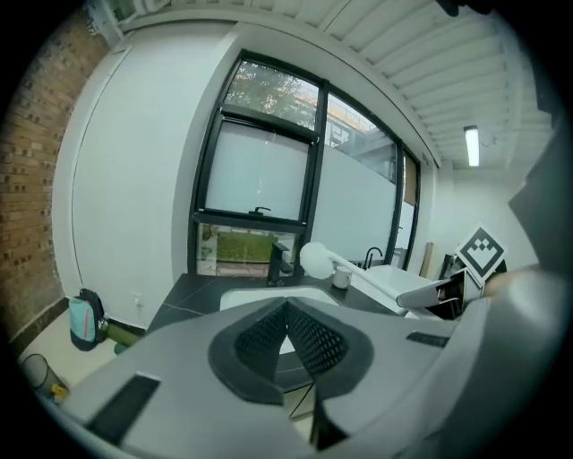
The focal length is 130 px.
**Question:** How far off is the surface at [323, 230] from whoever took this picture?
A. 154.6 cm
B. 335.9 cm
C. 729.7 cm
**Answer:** A

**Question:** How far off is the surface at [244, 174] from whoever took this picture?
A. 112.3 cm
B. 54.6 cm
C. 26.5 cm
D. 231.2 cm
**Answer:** A

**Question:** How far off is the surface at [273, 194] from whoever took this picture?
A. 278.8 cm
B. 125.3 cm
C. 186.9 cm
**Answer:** B

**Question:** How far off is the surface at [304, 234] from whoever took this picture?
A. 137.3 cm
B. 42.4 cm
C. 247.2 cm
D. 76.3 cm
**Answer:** A

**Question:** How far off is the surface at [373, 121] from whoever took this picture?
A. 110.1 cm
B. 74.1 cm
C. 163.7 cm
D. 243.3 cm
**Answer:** C

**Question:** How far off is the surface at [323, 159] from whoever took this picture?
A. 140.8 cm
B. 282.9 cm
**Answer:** A

